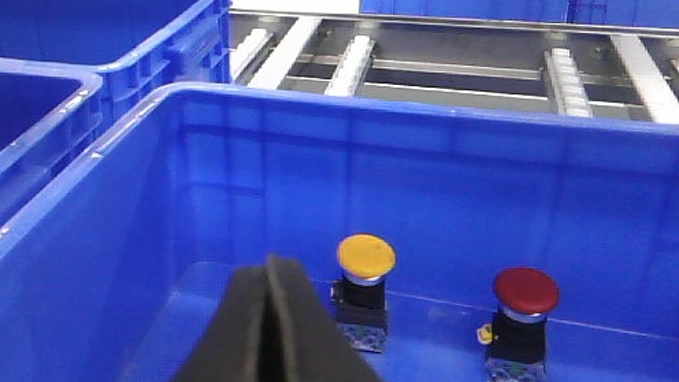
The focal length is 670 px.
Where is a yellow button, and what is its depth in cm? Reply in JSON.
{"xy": [366, 255], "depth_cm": 43.4}
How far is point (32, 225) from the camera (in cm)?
33.2
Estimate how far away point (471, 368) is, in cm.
44.2
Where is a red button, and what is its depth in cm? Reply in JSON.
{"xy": [524, 289], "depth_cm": 40.3}
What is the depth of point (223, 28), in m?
0.761
